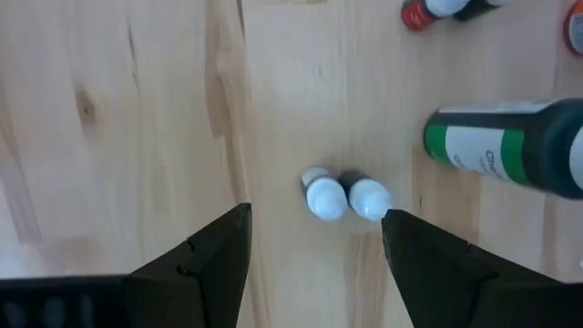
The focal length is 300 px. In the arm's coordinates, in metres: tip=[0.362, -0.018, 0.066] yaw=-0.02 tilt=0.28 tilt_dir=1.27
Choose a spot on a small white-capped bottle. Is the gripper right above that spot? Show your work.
Small white-capped bottle: at (324, 194)
Spot straight below the gripper: (311, 203)
Gap right in the picture ~ 0.006 m
Gap up in the picture ~ 0.003 m
Picture right, in the arm's axes = (cos(yaw), sin(yaw)) = (cos(-0.02), sin(-0.02)) = (1.000, -0.020)
Picture up, in the arm's axes = (-sin(yaw), cos(yaw)) = (0.020, 1.000)
Move = gap right * picture right + gap up * picture up = 0.006 * (1.000, -0.020) + 0.003 * (0.020, 1.000) = (0.006, 0.003) m
Goal = tip + move = (0.362, -0.018) + (0.006, 0.003) = (0.368, -0.015) m
Distance to move = sqrt(0.006**2 + 0.003**2) = 0.007 m
Lined up (within 0.02 m)? 0.007 < 0.02, so yes
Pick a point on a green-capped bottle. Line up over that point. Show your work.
Green-capped bottle: at (513, 141)
Spot straight below the gripper: (311, 203)
Gap right in the picture ~ 0.069 m
Gap up in the picture ~ 0.027 m
Picture right, in the arm's axes = (cos(yaw), sin(yaw)) = (cos(-0.02), sin(-0.02)) = (1.000, -0.020)
Picture up, in the arm's axes = (-sin(yaw), cos(yaw)) = (0.020, 1.000)
Move = gap right * picture right + gap up * picture up = 0.069 * (1.000, -0.020) + 0.027 * (0.020, 1.000) = (0.070, 0.026) m
Goal = tip + move = (0.362, -0.018) + (0.070, 0.026) = (0.432, 0.008) m
Distance to move = sqrt(0.070**2 + 0.026**2) = 0.075 m
Lined up to begin with (within 0.02 m)? 0.075 >= 0.02, so no
